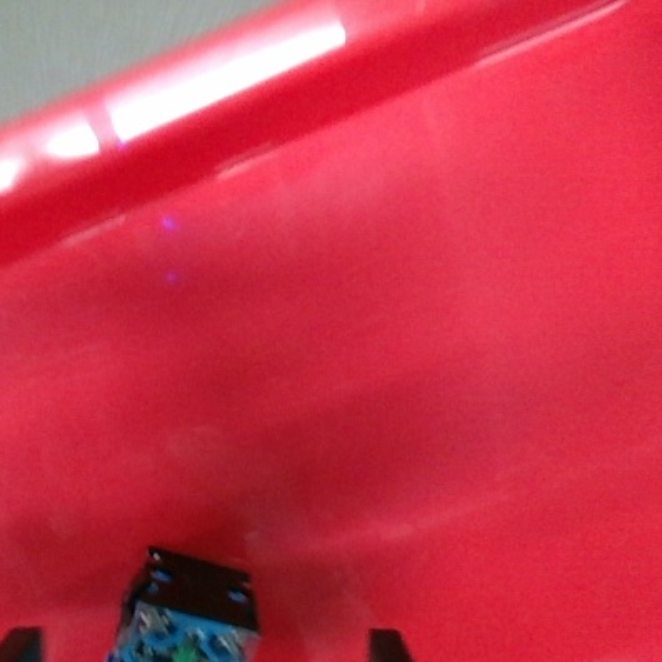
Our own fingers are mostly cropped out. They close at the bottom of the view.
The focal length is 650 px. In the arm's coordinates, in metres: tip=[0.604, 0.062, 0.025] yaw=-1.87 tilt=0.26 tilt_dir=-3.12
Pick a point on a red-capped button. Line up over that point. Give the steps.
Red-capped button: pixel (184, 656)
Where the gripper would land: (206, 644)
Offset right in the image ≈ -0.006 m
Offset up in the image ≈ -0.003 m
Image right, in the arm's axes = (cos(yaw), sin(yaw)) = (cos(-1.87), sin(-1.87)) = (-0.295, -0.956)
Image up, in the arm's axes = (-sin(yaw), cos(yaw)) = (0.956, -0.295)
Move = offset right * image right + offset up * image up = -0.006 * (-0.295, -0.956) + (-0.003) * (0.956, -0.295) = (-0.001, 0.007) m
Target = tip + move = (0.604, 0.062) + (-0.001, 0.007) = (0.603, 0.069) m
Length of the move = sqrt((-0.001)^2 + 0.007^2) = 0.007 m
Lined up already (within 0.02 m)? 0.007 < 0.02, so yes
